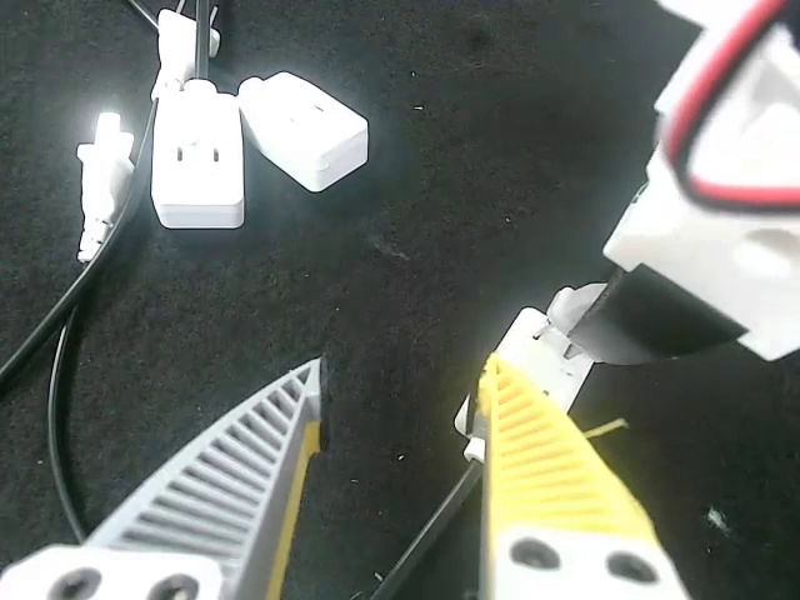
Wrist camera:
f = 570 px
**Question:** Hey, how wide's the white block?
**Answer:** 3.6 cm.

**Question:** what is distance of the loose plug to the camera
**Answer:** 20.2 cm.

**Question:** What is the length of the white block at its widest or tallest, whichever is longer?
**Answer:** 5.9 cm.

